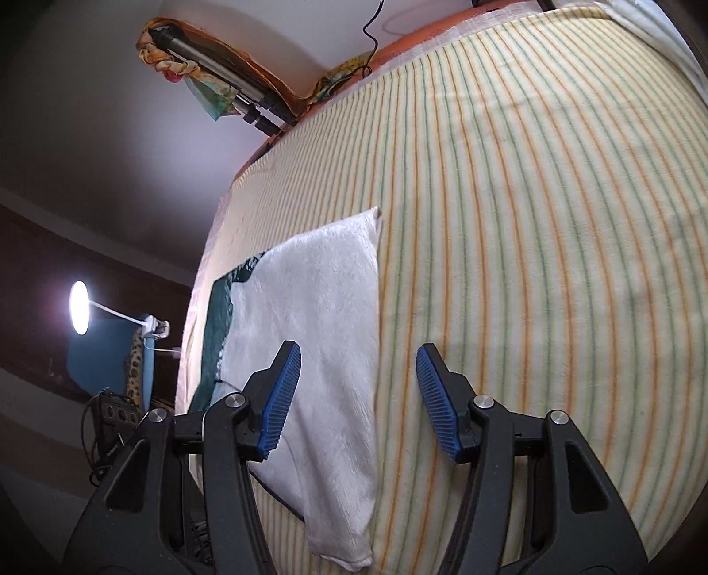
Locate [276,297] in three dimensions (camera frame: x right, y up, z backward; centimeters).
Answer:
(-6.2, -1.3, -21.1)

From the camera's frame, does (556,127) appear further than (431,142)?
No

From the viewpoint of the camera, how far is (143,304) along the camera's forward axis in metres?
1.234

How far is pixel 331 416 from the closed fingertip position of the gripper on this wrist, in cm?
4.3

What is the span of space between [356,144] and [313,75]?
0.250m

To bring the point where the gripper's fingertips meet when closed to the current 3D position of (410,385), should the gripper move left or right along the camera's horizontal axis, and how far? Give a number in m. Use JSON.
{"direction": "right", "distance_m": 0.024}

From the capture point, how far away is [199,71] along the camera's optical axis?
26.0 cm

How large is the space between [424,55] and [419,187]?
178 millimetres

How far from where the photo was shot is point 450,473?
0.086 metres

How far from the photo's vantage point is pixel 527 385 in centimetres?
7.9

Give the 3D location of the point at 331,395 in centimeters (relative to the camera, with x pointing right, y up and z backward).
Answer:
(-1.3, -6.5, -14.5)

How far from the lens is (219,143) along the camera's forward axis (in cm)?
49.7

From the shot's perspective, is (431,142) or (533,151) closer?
(533,151)

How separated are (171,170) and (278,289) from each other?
2.165 feet

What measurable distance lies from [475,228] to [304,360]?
12.8cm

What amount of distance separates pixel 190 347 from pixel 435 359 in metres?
0.457

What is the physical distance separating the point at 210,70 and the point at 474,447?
477 mm

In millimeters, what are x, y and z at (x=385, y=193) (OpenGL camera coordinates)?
(19, 54, -164)

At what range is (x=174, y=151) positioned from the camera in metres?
0.515

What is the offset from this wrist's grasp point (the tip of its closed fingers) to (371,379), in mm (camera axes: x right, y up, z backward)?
(8, -13, -1)

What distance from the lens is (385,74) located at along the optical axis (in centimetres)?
22.6

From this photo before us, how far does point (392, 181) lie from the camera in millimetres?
162

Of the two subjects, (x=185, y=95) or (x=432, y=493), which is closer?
(x=432, y=493)

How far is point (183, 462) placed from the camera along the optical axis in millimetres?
59

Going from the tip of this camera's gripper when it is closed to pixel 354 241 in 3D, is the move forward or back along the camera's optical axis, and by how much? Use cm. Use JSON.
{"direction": "forward", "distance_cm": 4.2}

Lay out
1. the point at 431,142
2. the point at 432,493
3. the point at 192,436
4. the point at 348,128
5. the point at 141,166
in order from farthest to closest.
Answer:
the point at 141,166 > the point at 348,128 > the point at 431,142 > the point at 432,493 > the point at 192,436

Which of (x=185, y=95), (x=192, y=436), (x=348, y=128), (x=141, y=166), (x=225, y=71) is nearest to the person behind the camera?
(x=192, y=436)
